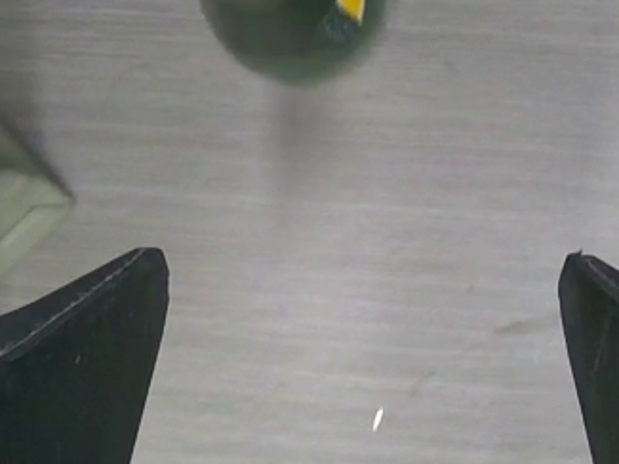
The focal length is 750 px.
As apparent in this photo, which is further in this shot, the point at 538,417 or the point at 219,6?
the point at 538,417

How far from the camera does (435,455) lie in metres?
0.371

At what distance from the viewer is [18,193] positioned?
13.59 inches

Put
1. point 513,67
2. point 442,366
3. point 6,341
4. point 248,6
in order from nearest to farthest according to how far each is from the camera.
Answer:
point 6,341 < point 248,6 < point 513,67 < point 442,366

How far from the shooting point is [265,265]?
36.2 cm

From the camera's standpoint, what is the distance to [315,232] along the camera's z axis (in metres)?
0.357

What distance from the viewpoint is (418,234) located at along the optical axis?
35.2cm

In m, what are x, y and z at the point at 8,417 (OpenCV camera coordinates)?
(-0.035, 0.021, 0.091)

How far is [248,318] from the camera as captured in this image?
0.368 m

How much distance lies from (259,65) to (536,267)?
0.179 metres

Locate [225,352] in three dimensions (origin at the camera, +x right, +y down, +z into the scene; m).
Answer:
(-0.040, 0.058, 0.372)

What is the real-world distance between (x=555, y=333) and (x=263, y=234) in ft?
0.485

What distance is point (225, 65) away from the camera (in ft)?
1.138

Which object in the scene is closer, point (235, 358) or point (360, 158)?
point (360, 158)

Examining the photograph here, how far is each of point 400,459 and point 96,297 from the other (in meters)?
0.286

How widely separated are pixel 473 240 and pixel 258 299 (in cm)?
10.7

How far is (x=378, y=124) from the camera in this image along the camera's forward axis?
1.130ft

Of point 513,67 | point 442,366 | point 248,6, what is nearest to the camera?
point 248,6

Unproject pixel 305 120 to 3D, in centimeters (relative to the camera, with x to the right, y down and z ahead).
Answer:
(-0.1, -5.2, 34.8)

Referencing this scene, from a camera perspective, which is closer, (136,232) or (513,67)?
(513,67)

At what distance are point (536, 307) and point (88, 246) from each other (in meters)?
0.217

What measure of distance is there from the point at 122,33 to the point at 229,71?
0.053m

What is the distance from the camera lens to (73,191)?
0.365m
